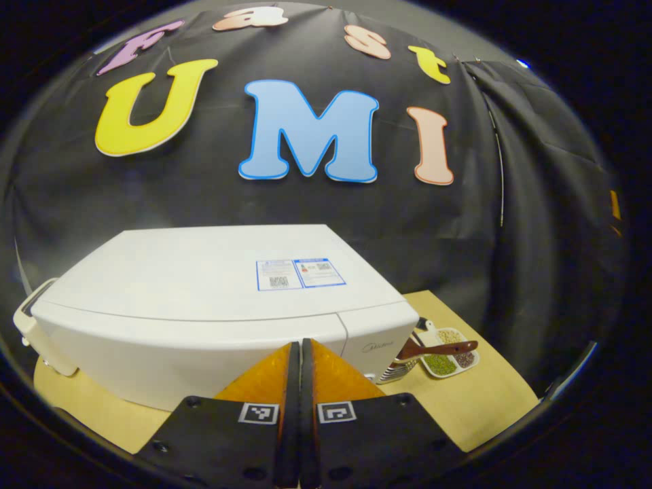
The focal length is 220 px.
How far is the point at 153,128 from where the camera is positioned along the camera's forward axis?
30.9 cm

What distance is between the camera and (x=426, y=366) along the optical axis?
372mm

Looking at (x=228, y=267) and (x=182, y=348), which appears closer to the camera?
(x=182, y=348)

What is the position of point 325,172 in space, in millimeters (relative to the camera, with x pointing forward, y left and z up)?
(522, -3, 205)

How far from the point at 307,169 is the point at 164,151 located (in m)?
0.359

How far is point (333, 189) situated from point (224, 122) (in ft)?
1.095

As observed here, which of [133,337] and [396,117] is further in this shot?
[396,117]

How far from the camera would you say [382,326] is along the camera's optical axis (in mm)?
165

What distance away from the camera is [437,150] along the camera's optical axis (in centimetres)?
58.0

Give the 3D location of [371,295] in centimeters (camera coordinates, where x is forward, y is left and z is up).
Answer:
(20.2, -4.5, -5.5)

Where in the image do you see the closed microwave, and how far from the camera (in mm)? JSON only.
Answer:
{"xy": [216, 312], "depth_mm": 150}

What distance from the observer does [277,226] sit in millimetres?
367

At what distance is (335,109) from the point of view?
18.16 inches

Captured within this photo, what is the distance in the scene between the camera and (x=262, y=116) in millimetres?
419

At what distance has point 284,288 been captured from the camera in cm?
19.6

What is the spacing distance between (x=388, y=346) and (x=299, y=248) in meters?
0.179

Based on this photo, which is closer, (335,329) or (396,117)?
(335,329)

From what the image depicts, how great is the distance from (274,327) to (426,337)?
46.9cm
